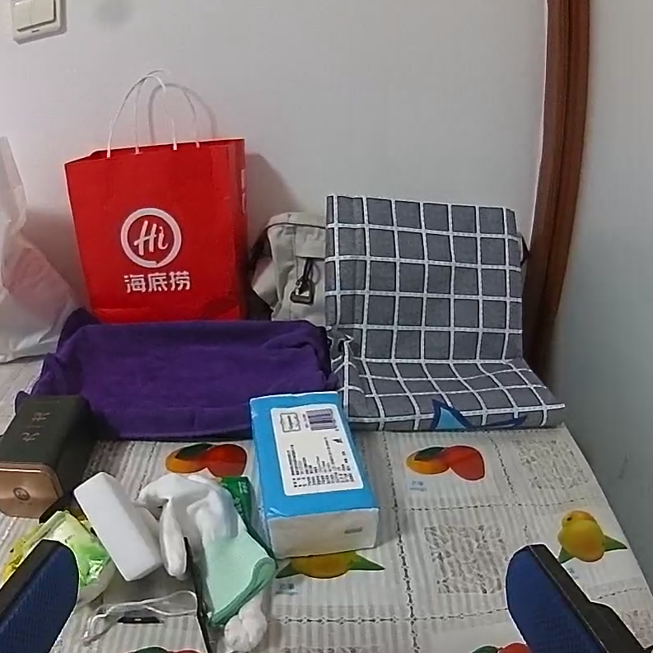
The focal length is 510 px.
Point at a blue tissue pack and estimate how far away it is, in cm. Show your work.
Pixel: (316, 496)
Endpoints: (257, 479), (363, 467)
Size in pixels = sqrt((363 - 257)^2 + (479 - 467)^2) = 107 px
Physical size ≈ 8.9 cm
Depth = focal length * physical size / size in pixels = 510 * 8.9 / 107 = 42.4 cm
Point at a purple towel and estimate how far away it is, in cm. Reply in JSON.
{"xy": [151, 380], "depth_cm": 63.0}
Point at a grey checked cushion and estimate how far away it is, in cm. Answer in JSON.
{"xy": [422, 284], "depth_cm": 62.5}
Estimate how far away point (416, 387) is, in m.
0.587
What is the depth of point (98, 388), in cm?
61.4
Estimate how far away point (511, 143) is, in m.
0.684
